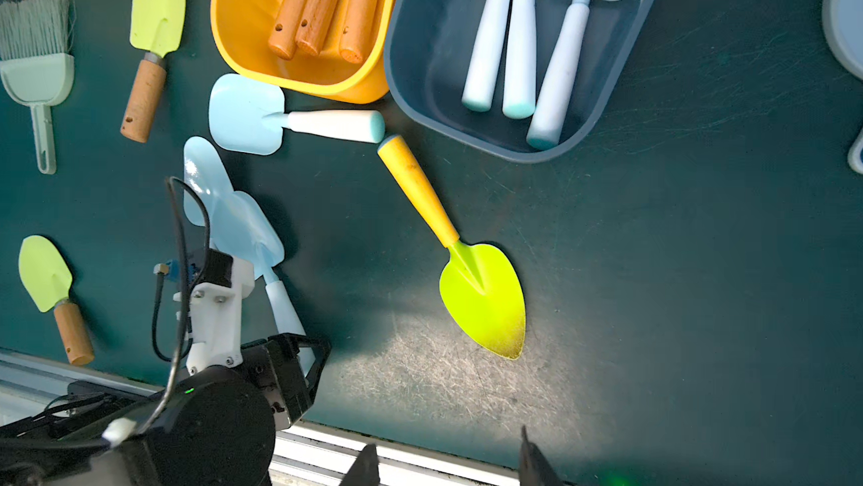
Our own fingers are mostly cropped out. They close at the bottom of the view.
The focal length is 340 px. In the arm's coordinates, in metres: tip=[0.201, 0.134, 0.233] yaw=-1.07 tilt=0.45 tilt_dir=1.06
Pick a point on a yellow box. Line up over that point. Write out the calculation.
Yellow box: at (360, 88)
Going straight down, the gripper lands at: (508, 318)
Offset right in the picture ≈ -0.117 m
Offset up in the picture ≈ 0.177 m
Picture right, in the arm's axes = (cos(yaw), sin(yaw)) = (cos(-1.07), sin(-1.07)) = (0.480, -0.877)
Picture up, in the arm's axes = (-sin(yaw), cos(yaw)) = (0.877, 0.480)
Move = offset right × picture right + offset up × picture up = -0.117 × (0.480, -0.877) + 0.177 × (0.877, 0.480) = (0.099, 0.188) m
Goal = tip + move = (0.201, 0.134) + (0.099, 0.188) = (0.300, 0.322) m
Distance to move = √(0.099² + 0.188²) = 0.212 m
Lined up to begin with (within 0.02 m)? 0.212 ≥ 0.02, so no
